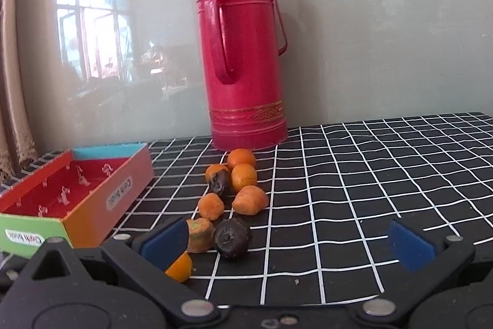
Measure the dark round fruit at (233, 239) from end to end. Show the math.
Real size ~ 3.6 cm
Opposite edges: (228, 219), (238, 257)
Size in pixels = sqrt((238 - 228)**2 + (257 - 219)**2) = 39 px
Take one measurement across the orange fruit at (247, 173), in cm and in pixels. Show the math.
Real size ~ 3.3 cm
Opposite edges: (231, 181), (256, 170)
Size in pixels = sqrt((256 - 231)**2 + (181 - 170)**2) = 27 px
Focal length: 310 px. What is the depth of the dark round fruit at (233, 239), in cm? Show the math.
Depth = focal length * real size / size in pixels = 310 * 3.6 / 39 = 28.6 cm
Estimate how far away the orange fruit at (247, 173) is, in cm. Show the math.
Depth = focal length * real size / size in pixels = 310 * 3.3 / 27 = 37.9 cm
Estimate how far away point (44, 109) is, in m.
0.657
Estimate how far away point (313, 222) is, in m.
0.316
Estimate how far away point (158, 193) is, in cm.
40.5
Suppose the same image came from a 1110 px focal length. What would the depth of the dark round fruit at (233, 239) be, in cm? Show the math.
Depth = focal length * real size / size in pixels = 1110 * 3.6 / 39 = 102.5 cm
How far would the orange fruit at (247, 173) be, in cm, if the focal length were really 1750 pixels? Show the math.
Depth = focal length * real size / size in pixels = 1750 * 3.3 / 27 = 213.9 cm
